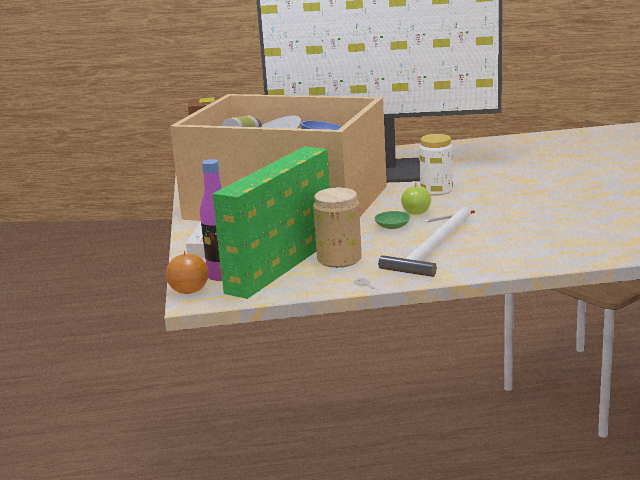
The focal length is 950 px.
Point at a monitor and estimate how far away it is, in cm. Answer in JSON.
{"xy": [387, 57], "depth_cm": 228.3}
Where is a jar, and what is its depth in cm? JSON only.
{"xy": [337, 227], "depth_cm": 181.6}
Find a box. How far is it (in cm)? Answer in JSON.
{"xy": [269, 220], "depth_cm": 177.0}
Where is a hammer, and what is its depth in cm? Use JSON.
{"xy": [424, 249], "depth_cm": 185.3}
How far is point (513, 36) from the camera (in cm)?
438.7
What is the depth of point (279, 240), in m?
1.810
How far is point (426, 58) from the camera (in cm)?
227.9
